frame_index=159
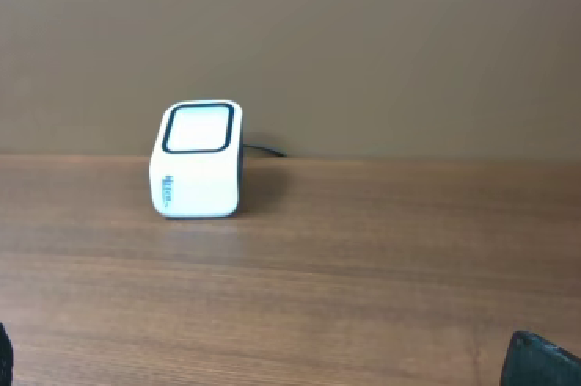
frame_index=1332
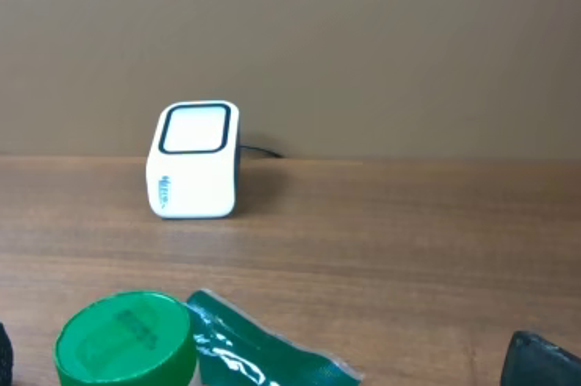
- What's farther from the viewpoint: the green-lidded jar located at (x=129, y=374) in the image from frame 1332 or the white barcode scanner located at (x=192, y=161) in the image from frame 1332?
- The white barcode scanner, it's more distant.
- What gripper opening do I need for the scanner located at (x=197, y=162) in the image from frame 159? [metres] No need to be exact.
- It's about 0.09 m across.
